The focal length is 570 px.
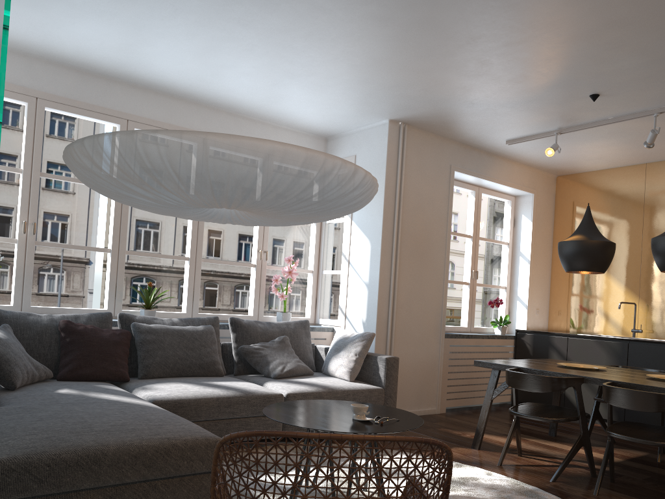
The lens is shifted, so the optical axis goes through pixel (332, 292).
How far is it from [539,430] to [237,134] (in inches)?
156

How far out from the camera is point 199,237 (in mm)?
5222

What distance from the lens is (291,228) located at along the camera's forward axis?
5493 centimetres

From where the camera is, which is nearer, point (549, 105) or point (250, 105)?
point (549, 105)

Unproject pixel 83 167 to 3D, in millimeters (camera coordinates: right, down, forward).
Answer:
(-1028, -517, 2370)

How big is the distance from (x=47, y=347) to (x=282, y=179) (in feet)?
7.96

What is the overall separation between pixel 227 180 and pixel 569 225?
5.71 metres

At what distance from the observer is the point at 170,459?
8.10 ft

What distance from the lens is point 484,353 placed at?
20.6 ft

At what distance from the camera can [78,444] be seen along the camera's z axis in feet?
7.62

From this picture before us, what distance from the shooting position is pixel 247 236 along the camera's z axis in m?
54.3

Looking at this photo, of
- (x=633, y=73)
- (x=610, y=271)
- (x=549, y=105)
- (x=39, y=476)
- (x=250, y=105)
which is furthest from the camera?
(x=610, y=271)

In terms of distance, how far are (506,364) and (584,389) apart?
214 centimetres

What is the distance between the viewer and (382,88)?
458cm

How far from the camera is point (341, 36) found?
373cm

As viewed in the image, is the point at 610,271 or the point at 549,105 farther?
the point at 610,271

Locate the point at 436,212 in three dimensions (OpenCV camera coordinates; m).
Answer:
(1.04, -0.81, 5.76)

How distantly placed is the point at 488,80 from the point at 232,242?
167ft

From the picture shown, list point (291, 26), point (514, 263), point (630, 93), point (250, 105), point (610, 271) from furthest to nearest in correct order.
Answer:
point (514, 263)
point (610, 271)
point (250, 105)
point (630, 93)
point (291, 26)

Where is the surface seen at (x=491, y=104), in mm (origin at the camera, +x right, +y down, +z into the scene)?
(1326, -1567, 4794)

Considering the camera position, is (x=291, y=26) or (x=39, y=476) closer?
(x=39, y=476)

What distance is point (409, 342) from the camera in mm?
5575

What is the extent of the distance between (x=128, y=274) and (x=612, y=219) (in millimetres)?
50958
